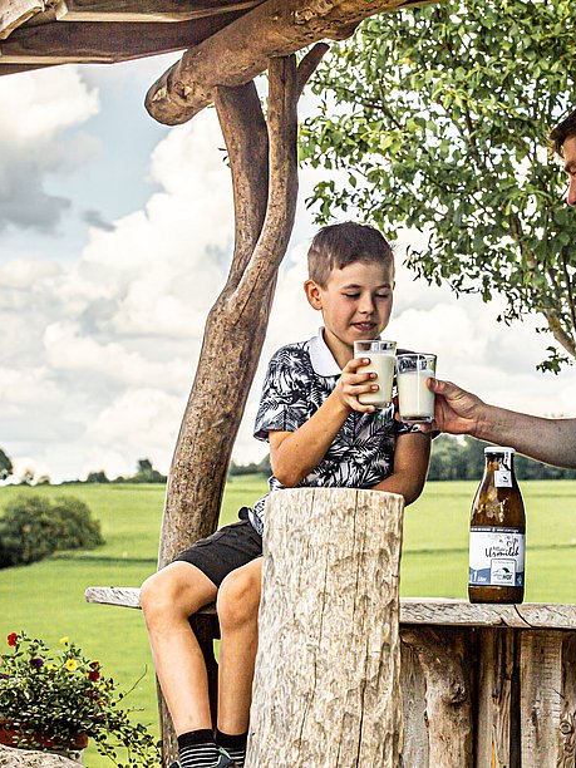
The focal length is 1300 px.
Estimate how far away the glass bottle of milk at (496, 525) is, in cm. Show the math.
Opposite edges: (498, 446), (494, 604)
Actual size ≈ 33.8 cm
Size in the image = sqrt((498 - 494)^2 + (604 - 446)^2) = 158 px
Distance from the camera = focal length * actual size / size in the image = 1300 * 33.8 / 158 = 278.1 cm
